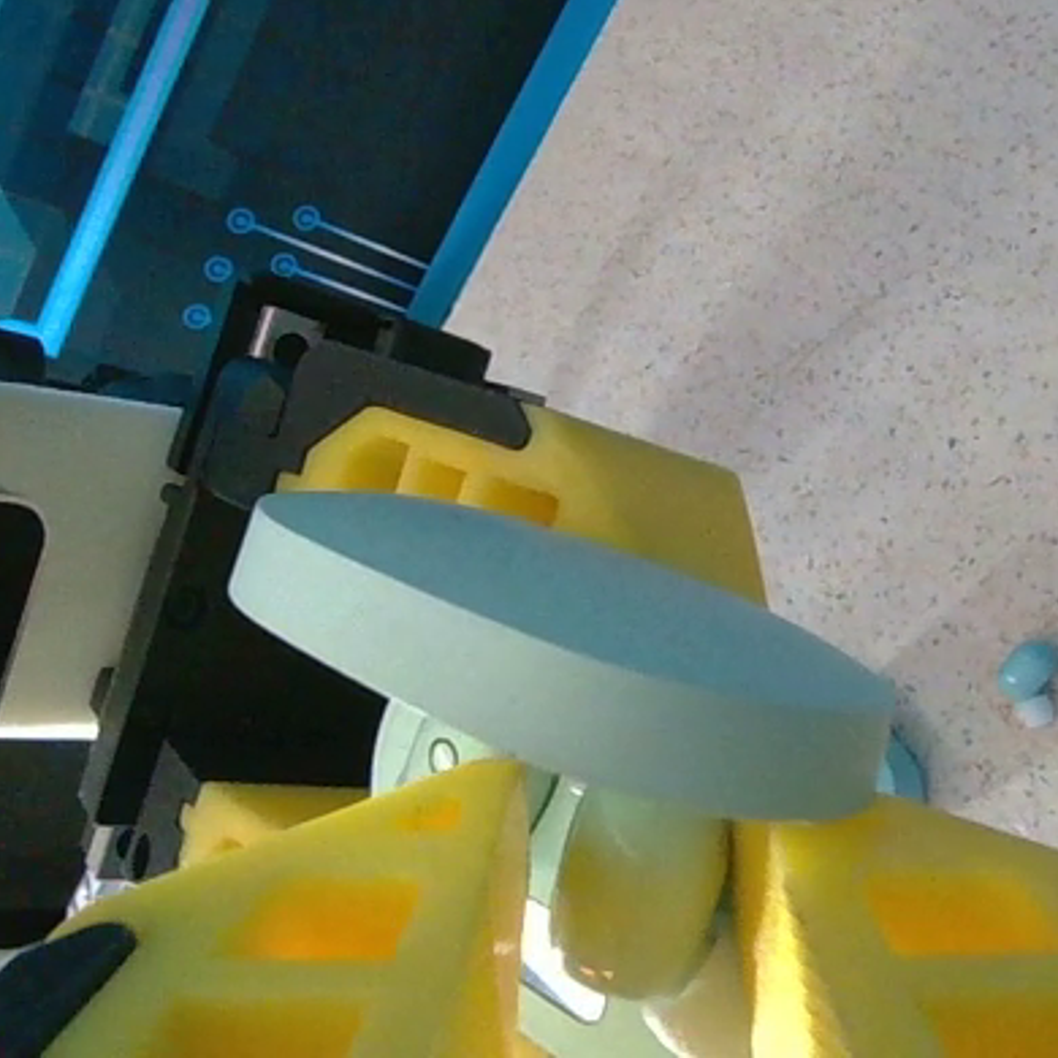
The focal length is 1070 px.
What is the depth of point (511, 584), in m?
0.09
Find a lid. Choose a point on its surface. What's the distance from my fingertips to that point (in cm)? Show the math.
Where the fingertips would meet: at (632, 812), depth ≈ 9.3 cm
Lid: at (560, 652), depth ≈ 7.5 cm
Ahead = object depth - fingertip depth = 7.5 - 9.3 = -1.8 cm
Right of the fingertips ≈ -0.5 cm
Down from the fingertips ≈ -1.8 cm
Straight-line distance = √(ahead² + right² + down²) = √((-1.8)² + (-0.5)² + (-1.8)²) = 2.6 cm
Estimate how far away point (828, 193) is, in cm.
48.6
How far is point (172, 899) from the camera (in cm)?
6.6
